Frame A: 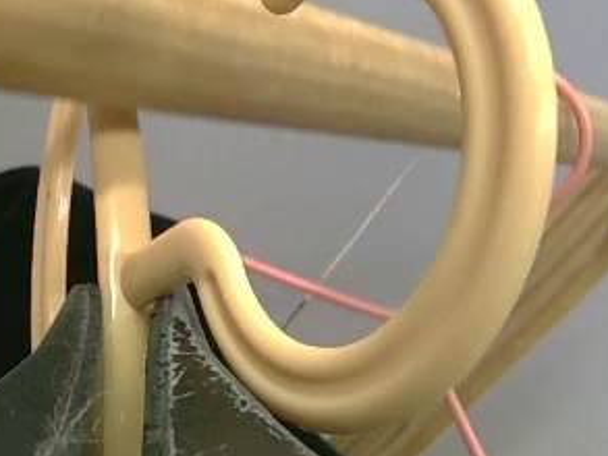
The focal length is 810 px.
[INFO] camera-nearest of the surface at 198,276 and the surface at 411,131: The surface at 198,276.
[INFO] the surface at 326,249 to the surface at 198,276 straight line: 33 inches.
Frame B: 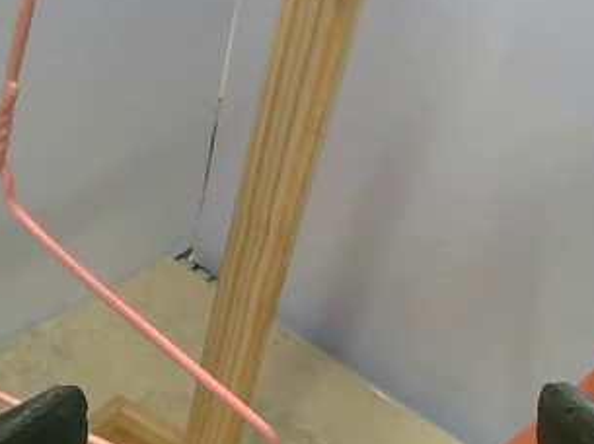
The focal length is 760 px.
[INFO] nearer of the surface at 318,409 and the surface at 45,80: The surface at 45,80.
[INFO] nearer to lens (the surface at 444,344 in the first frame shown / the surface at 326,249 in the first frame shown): The surface at 444,344 in the first frame shown.
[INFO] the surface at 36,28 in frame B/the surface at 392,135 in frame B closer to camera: The surface at 36,28 in frame B.
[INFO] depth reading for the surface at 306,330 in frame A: 40 inches.
